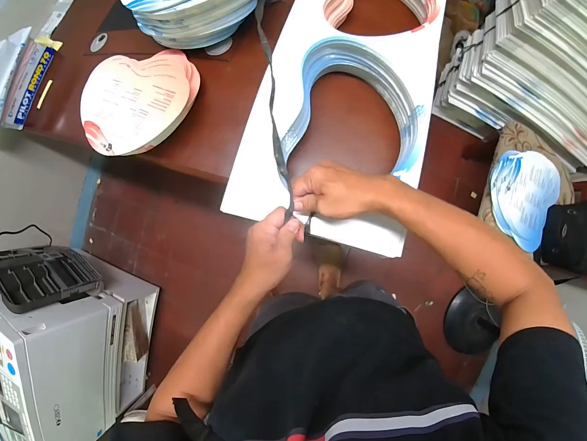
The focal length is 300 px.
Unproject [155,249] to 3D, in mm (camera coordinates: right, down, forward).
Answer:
(-684, 130, 1353)

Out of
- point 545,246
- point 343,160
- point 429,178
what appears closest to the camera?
point 343,160

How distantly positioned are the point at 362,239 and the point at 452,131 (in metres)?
1.172

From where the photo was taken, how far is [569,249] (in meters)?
0.616

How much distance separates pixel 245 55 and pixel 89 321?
877 mm

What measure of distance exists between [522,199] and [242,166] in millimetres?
885

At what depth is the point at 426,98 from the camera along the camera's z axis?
42.3cm

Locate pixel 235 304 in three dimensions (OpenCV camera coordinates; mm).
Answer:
(-75, 107, 367)

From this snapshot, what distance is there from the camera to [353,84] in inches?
22.64

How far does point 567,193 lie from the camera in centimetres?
77.8

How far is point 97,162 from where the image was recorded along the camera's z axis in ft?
4.428

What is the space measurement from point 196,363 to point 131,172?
136.3cm

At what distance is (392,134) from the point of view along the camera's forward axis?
1.871 feet

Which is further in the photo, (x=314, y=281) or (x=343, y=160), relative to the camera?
(x=314, y=281)

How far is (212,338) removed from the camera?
0.352m

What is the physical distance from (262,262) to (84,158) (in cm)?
144.1

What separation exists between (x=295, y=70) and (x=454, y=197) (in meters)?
1.114

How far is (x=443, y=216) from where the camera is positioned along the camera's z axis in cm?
30.4

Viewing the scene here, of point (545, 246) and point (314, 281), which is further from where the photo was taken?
point (314, 281)

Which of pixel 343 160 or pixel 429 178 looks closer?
pixel 343 160

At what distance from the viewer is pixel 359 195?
13.51 inches

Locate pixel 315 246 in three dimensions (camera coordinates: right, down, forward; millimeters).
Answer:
(94, 113, 1285)

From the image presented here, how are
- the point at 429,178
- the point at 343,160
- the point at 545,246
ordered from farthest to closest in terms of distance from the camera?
the point at 429,178
the point at 545,246
the point at 343,160
